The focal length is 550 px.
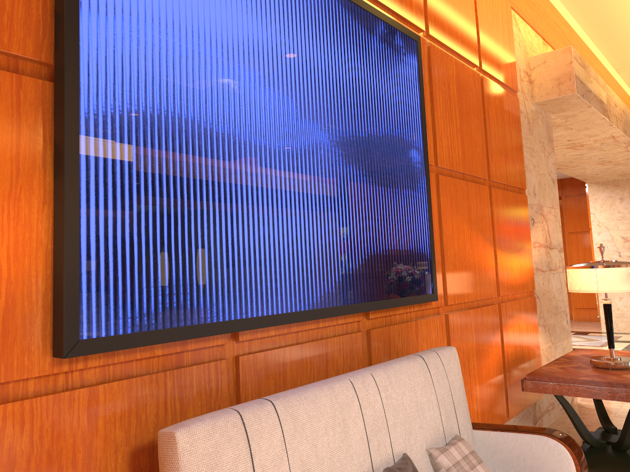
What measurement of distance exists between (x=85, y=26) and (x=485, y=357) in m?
2.93

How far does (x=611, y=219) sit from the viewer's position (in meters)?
9.97

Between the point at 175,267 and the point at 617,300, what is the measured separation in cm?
1020

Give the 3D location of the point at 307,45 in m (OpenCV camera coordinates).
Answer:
(-0.03, -0.69, 2.22)

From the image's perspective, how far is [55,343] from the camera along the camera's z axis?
53.4 inches

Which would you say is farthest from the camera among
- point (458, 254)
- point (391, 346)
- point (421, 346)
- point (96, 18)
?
point (458, 254)

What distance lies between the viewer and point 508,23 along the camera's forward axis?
4.43 m

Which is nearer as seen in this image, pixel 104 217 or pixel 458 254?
pixel 104 217

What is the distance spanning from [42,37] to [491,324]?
3056mm

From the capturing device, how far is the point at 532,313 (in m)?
4.18

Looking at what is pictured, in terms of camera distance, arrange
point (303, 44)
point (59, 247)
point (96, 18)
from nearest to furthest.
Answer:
point (59, 247)
point (96, 18)
point (303, 44)

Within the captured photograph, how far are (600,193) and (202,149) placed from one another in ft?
33.1

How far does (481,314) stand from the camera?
11.2 feet

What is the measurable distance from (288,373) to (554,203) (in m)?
3.91

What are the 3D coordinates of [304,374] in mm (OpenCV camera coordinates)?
(-39, 615, 2087)

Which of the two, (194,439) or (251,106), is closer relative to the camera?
(194,439)

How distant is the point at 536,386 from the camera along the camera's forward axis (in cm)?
337

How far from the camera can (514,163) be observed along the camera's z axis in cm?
419

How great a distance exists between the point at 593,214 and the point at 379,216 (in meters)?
9.07

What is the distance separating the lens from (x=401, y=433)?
6.59ft

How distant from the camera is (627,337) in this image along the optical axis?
8926 millimetres

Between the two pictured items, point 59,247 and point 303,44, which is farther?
point 303,44

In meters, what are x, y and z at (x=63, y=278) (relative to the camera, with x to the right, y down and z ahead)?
(-0.62, 0.16, 1.35)
